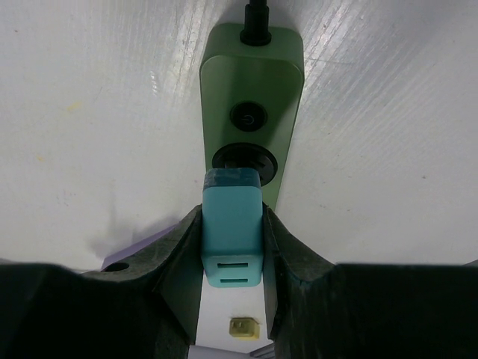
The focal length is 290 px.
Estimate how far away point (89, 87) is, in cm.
16.9
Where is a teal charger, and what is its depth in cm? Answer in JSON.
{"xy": [229, 213], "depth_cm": 12.8}
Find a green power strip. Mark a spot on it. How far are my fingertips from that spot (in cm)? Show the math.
Where the fingertips would meet: pixel (234, 214), depth ≈ 14.9 cm
Green power strip: pixel (240, 72), depth ≈ 12.3 cm
Forward = object depth - fingertip depth = 12.3 - 14.9 = -2.6 cm
Right of the fingertips ≈ 0.3 cm
Down from the fingertips ≈ -6.3 cm
Straight-line distance = √(forward² + right² + down²) = √((-2.6)² + 0.3² + (-6.3)²) = 6.8 cm
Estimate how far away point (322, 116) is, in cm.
17.1
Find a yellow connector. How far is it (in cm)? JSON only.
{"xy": [249, 328], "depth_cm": 2.9}
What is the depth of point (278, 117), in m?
0.140
